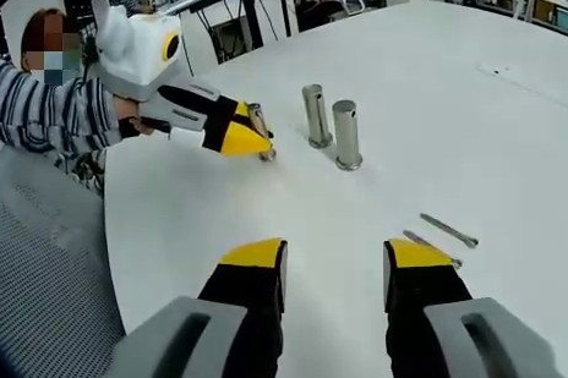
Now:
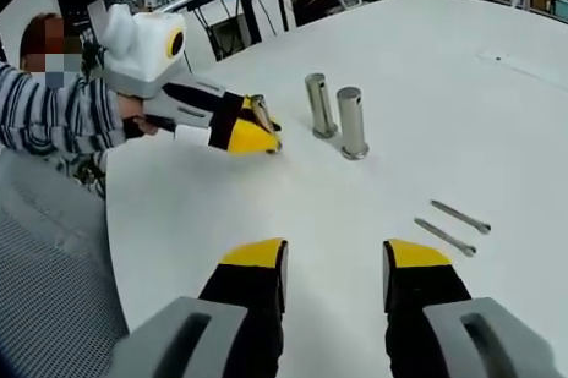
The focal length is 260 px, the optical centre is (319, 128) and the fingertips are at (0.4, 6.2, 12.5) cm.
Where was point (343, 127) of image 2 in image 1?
[338, 138]
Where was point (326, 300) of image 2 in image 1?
[319, 303]
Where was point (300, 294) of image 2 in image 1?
[298, 296]
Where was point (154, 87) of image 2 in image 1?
[149, 90]
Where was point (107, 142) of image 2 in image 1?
[103, 141]
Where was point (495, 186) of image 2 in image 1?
[486, 200]
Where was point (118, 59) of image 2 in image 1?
[113, 61]
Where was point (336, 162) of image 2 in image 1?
[330, 171]
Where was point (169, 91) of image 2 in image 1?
[164, 93]
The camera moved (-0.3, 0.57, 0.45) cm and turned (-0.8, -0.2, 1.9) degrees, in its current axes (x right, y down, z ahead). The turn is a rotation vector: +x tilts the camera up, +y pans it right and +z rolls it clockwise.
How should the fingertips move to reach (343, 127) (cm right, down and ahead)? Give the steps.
In image 1: (338, 138)
Lens distortion: small
Corrected for the turn = (338, 138) rotated by (0.8, 0.2, -1.9) degrees = (339, 134)
Shift in y = 134 - 127 = 7 px, too small to triangulate
Depth ≈ 22.3 cm
Right of the camera = (x - centre x) × depth / focal length = (343 - 319) × 22.3 / 260 = 2.1 cm
Down from the camera = (y - centre y) × depth / focal length = (127 - 128) × 22.3 / 260 = -0.1 cm
Offset = (right, down, depth) - fingertips = (2.1, -0.1, 22.3) - (0.4, 6.2, 12.5) = (1.7, -6.3, 9.8) cm
Would the fingertips close on that exact spot? no
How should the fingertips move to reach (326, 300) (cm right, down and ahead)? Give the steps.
In image 1: (319, 303)
Lens distortion: too large to triangulate
Depth ≈ 13.8 cm
Right of the camera ≈ 0.4 cm
Down from the camera ≈ 10.9 cm
Offset = (right, down, depth) - fingertips = (0.4, 10.9, 13.8) - (0.4, 6.2, 12.5) = (0.0, 4.7, 1.3) cm
Would the fingertips close on that exact spot? no
